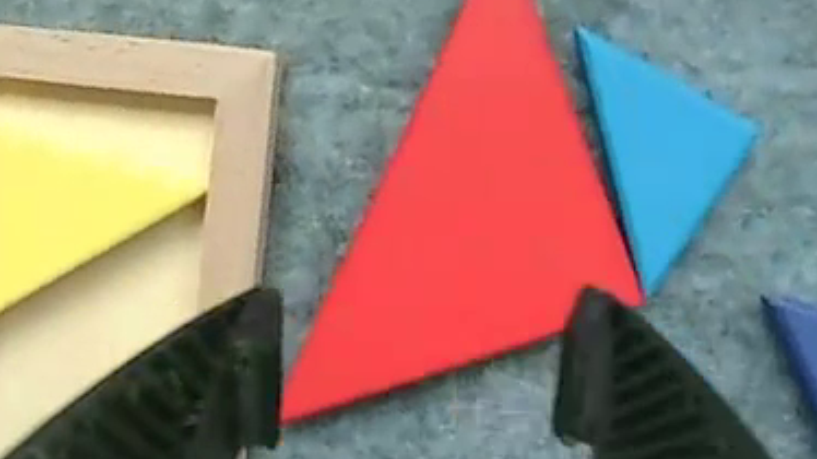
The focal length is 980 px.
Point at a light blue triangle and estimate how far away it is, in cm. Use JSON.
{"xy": [676, 147], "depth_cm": 16.2}
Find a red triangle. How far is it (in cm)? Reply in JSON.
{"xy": [481, 239], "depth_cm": 16.7}
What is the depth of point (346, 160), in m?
0.178
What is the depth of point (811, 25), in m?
0.167
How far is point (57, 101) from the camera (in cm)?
17.8
